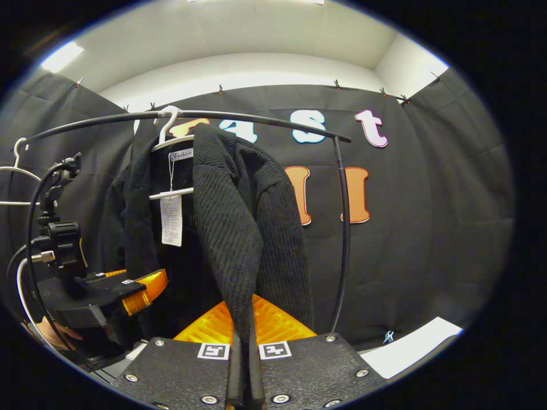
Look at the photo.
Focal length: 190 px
(1) how far away is point [370, 216] from the black rail seen at [272, 121]
Give it in millimetres.
Solution: ~768 mm
(2) Depth ordering question: the black rail seen at [272, 121] in front of the black jacket seen at [239, 228] relative to the camera?
Solution: no
(3) Distance, point [239, 271] to the black jacket seen at [239, 228]? Give it in millimetres.
Solution: Around 39 mm.
(4) At what distance from the camera does point [239, 271] appear? Give it in millimetres.
Solution: I'd estimate 118 mm.
(5) please estimate depth for point [333, 87]
Give it in millimetres.
Solution: Roughly 910 mm from the viewpoint.
(6) Give me the direct distance from point [143, 151] to point [333, 87]. Give it in millimetres.
Solution: It's about 1189 mm.
(7) Depth reading at point [143, 151]? Give it in millimetres.
Solution: I'd estimate 252 mm.
(8) How far from the camera would you say point [278, 294] is? Give it in millimetres.
Solution: Roughly 168 mm from the viewpoint.
